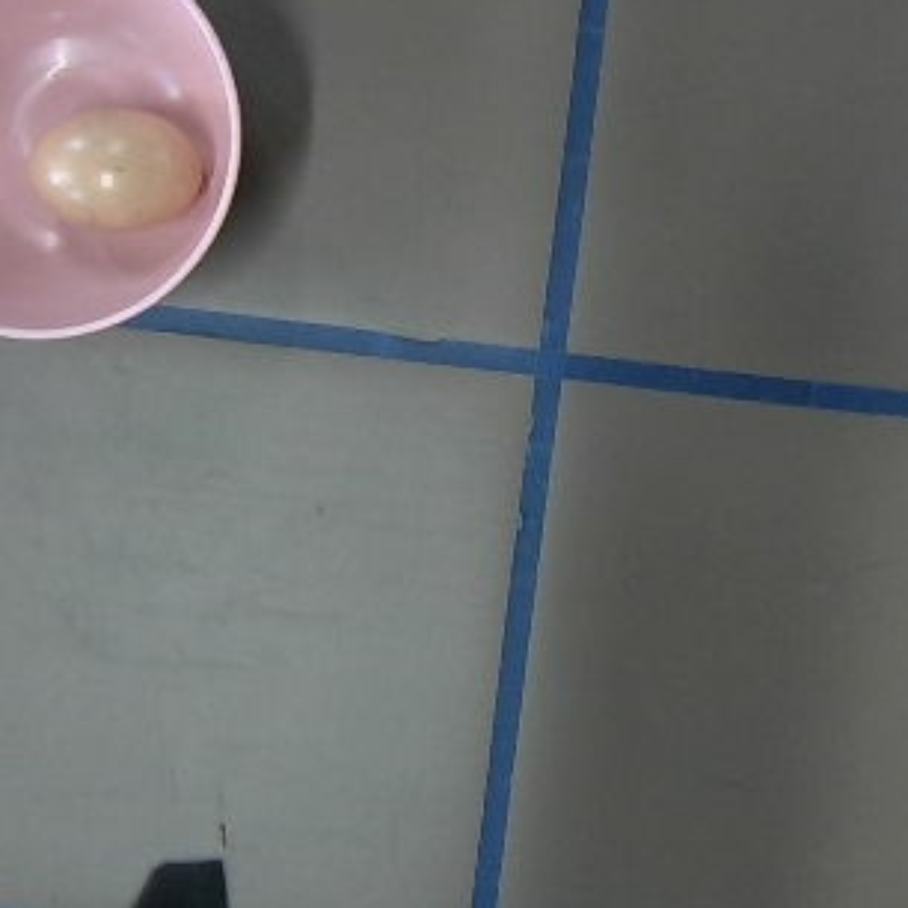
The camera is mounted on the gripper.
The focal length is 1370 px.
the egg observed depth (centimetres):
46.5
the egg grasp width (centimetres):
4.1
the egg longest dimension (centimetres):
5.8
